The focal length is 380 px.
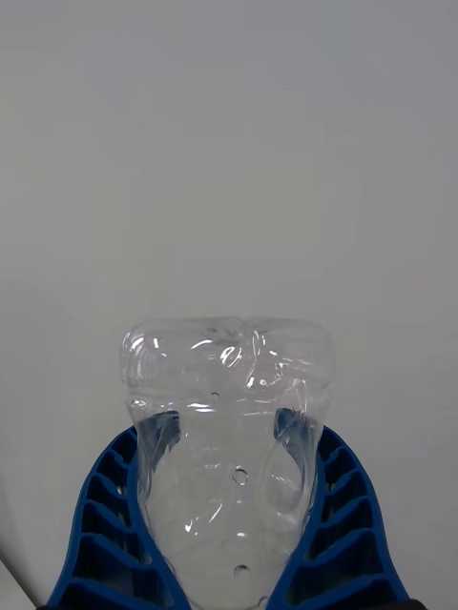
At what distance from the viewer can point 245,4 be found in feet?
0.894

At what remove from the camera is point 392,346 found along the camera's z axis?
0.217 metres
